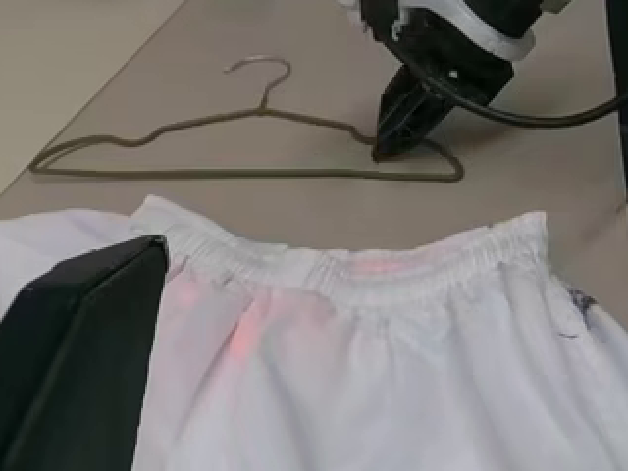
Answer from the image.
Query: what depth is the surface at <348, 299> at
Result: ~14.4 inches
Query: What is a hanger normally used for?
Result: Hanging up clothes
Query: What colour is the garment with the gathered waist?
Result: White
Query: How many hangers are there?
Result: There is one hanger.
